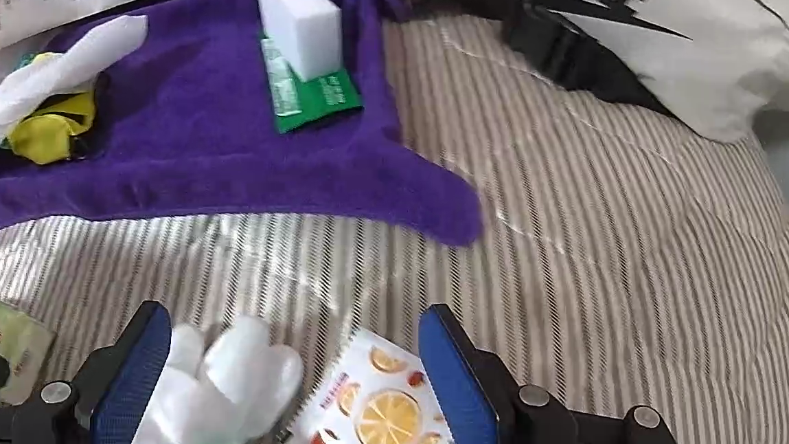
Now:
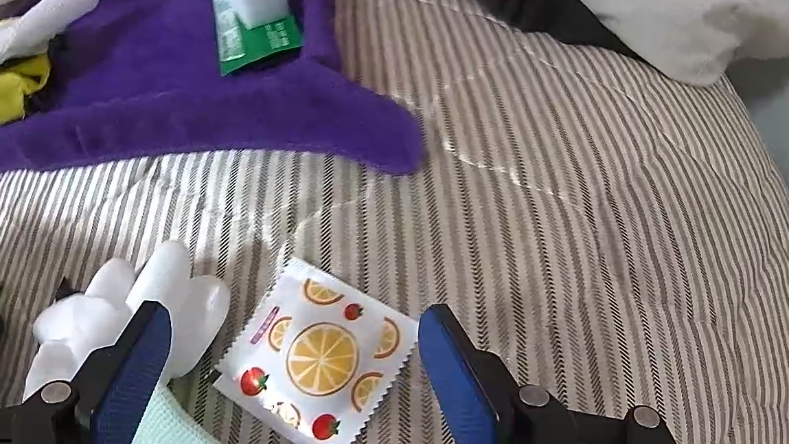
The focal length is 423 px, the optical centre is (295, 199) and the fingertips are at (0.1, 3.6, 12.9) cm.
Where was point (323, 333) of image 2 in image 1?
[389, 399]
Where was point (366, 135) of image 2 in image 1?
[424, 205]
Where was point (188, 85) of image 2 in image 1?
[244, 140]
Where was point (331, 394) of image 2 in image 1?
out of view
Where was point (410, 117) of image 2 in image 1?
[466, 186]
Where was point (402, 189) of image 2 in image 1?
[459, 259]
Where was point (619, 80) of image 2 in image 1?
[655, 141]
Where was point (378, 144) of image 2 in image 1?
[436, 214]
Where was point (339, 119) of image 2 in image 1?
[400, 188]
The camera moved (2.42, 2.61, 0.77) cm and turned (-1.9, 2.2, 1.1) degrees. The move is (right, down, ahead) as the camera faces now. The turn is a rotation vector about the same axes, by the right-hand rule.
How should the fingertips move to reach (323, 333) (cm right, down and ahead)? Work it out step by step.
In image 1: (389, 399)
Lens distortion: too large to triangulate
Estimated depth ≈ 15.9 cm
Right of the camera ≈ 1.1 cm
Down from the camera ≈ 5.2 cm
From the fingertips = (right, down, depth) − fingertips = (1.1, 5.2, 15.9) − (0.1, 3.6, 12.9) = (1.0, 1.6, 3.0) cm
Between the fingers? no
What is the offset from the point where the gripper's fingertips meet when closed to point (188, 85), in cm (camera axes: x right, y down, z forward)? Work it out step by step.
In image 1: (244, 140)
Lens distortion: too large to triangulate
Estimated depth ≈ 25.7 cm
Right of the camera ≈ -6.8 cm
Down from the camera ≈ -7.2 cm
From the fingertips = (right, down, depth) − fingertips = (-6.8, -7.2, 25.7) − (0.1, 3.6, 12.9) = (-6.9, -10.8, 12.8) cm
Between the fingers? no
